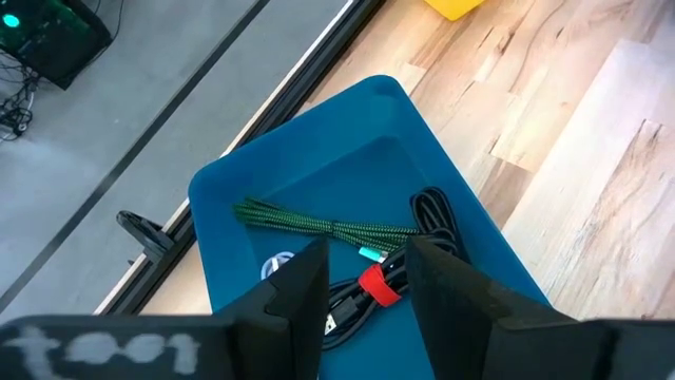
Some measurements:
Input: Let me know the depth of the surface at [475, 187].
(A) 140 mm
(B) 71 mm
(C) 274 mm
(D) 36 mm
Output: (C)
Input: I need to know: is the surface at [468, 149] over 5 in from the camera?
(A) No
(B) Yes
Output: (B)
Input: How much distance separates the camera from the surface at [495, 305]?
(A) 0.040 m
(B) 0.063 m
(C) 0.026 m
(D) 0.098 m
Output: (B)
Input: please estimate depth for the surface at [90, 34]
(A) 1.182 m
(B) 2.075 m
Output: (B)
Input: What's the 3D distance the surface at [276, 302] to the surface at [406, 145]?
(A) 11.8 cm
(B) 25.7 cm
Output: (B)
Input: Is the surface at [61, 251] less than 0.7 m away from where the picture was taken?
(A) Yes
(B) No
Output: (B)
